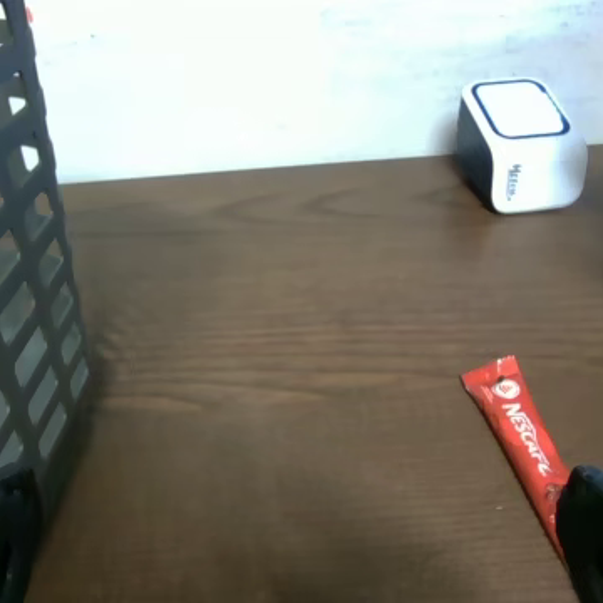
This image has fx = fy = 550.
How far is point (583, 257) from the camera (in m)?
0.438
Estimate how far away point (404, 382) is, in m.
0.335
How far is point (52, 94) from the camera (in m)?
0.534
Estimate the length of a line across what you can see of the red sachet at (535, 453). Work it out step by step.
Physical span ≈ 2.3 cm
Endpoints: (513, 465), (553, 445)
Span in pixels = √((553 − 513)² + (465 − 445)²) = 45 px
